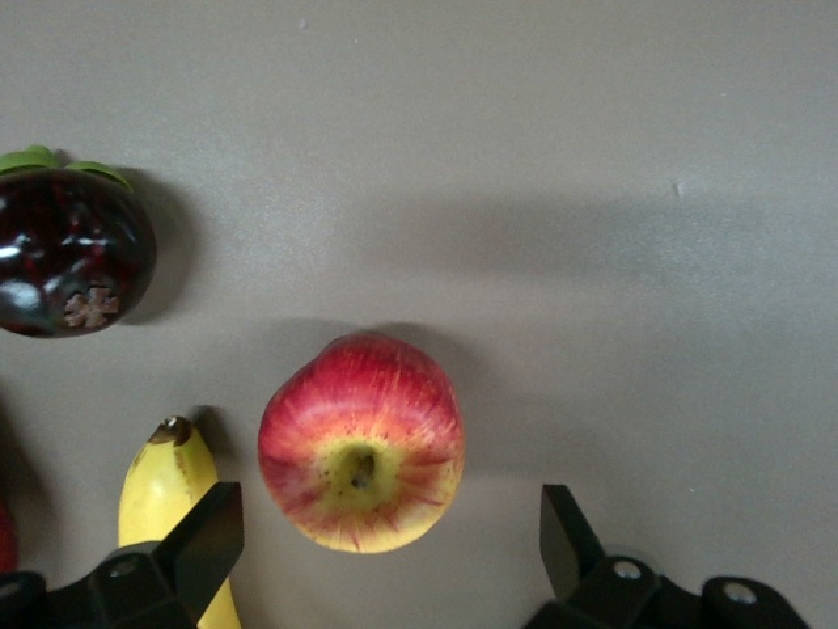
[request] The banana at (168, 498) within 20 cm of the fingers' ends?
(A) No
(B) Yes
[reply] B
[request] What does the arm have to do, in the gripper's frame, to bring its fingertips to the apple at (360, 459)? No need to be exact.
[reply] left: 1 cm, up: 2 cm, back: 0 cm
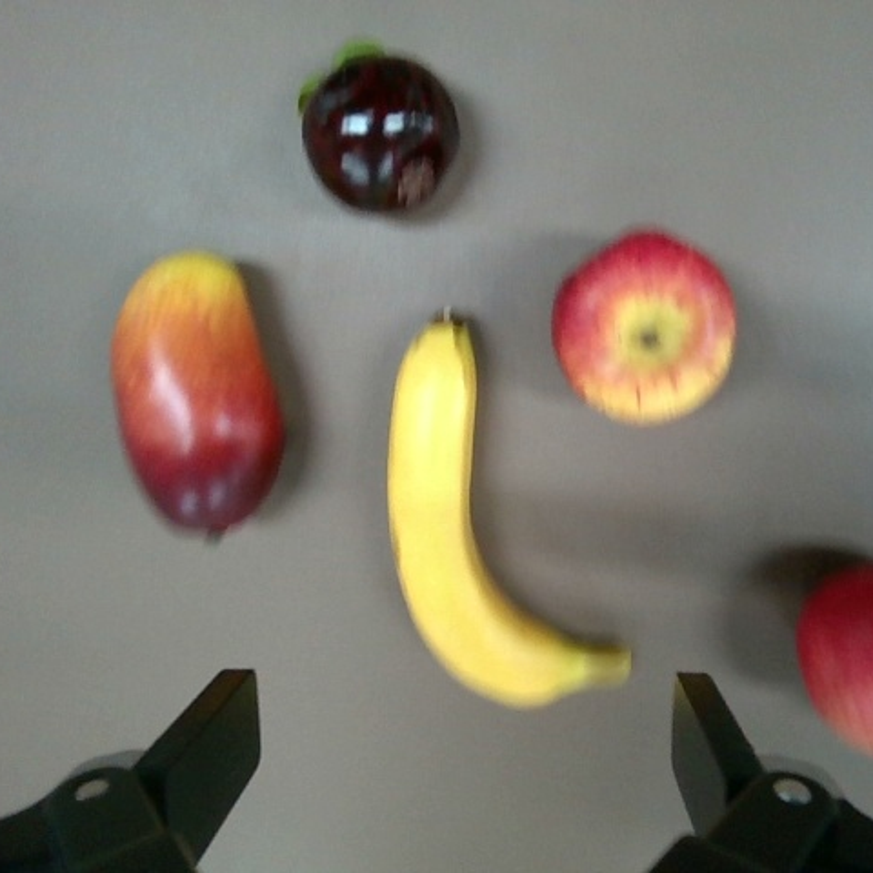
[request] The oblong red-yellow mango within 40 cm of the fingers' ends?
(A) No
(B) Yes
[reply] B
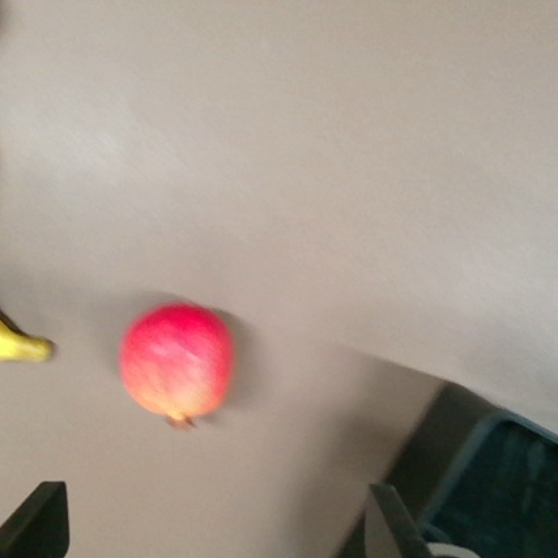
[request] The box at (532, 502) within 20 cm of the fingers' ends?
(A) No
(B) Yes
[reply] A
